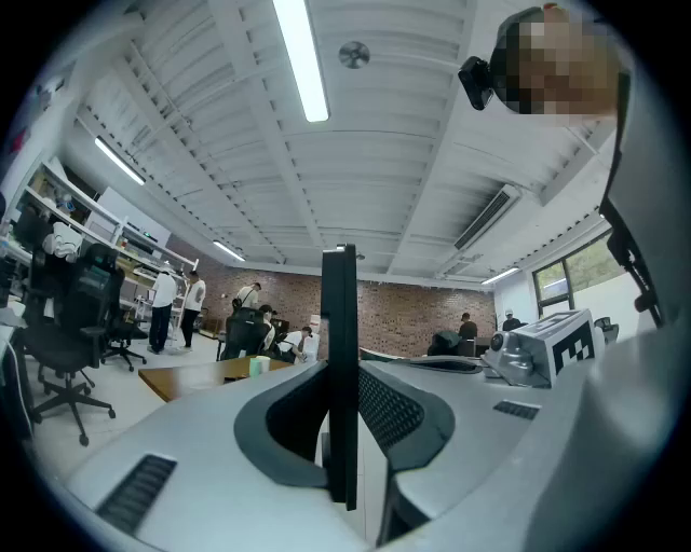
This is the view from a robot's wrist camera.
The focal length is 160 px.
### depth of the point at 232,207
Around 234.6 cm.

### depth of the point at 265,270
Around 443.8 cm.

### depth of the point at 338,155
Around 157.2 cm.

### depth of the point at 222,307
Around 400.5 cm.

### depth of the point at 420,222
Around 244.1 cm.

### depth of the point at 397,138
Around 130.2 cm.

